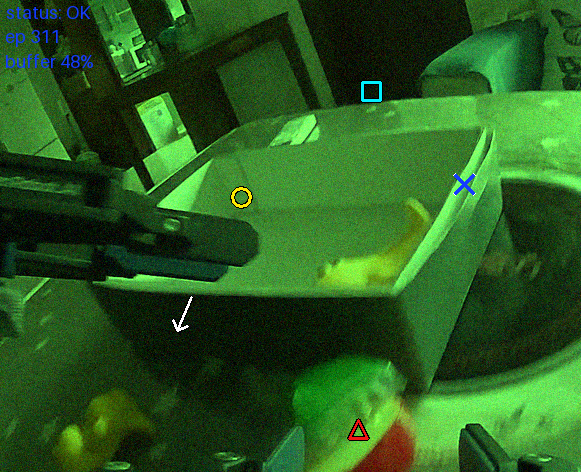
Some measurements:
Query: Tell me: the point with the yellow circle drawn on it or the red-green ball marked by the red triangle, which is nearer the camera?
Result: The red-green ball marked by the red triangle.
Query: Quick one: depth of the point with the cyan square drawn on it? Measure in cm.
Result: 268.4 cm.
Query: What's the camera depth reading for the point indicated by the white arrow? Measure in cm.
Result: 35.4 cm.
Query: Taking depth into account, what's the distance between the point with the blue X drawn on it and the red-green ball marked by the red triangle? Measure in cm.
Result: 16.0 cm.
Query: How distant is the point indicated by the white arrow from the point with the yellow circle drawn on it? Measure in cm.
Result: 20.6 cm.
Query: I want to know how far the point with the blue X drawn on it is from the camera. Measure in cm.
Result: 28.9 cm.
